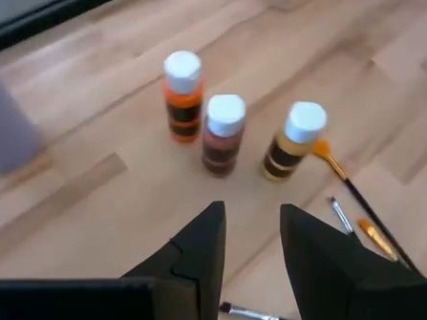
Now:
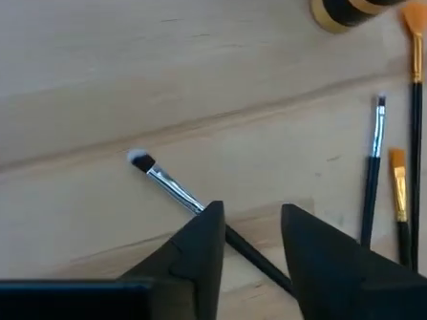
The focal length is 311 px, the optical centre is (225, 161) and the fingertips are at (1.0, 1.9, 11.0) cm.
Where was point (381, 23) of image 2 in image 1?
[307, 160]
